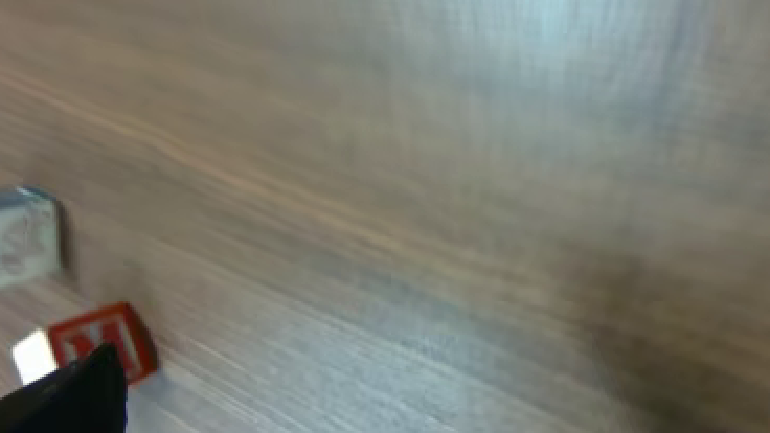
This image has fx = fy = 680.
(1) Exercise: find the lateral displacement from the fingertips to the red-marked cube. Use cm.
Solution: 13.0 centimetres left
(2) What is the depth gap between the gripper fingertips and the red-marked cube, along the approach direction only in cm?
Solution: About 10.5 centimetres
